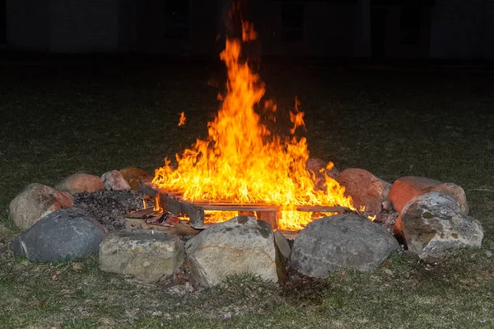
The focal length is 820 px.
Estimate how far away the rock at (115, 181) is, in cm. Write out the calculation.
Opposite edges: (100, 176), (130, 188)
True size ≈ 31.0 cm
Apparent size = √((130 - 100)² + (188 - 176)²) = 32 px
Depth = focal length × true size / apparent size = 820 × 31.0 / 32 = 794.4 cm
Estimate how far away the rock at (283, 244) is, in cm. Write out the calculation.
Opposite edges: (275, 231), (289, 258)
True size ≈ 23.2 cm
Apparent size = √((289 - 275)² + (258 - 231)²) = 30 px
Depth = focal length × true size / apparent size = 820 × 23.2 / 30 = 634.1 cm
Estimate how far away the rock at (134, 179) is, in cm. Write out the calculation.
Opposite edges: (122, 168), (138, 190)
True size ≈ 26.0 cm
Apparent size = √((138 - 122)² + (190 - 168)²) = 27 px
Depth = focal length × true size / apparent size = 820 × 26.0 / 27 = 789.6 cm
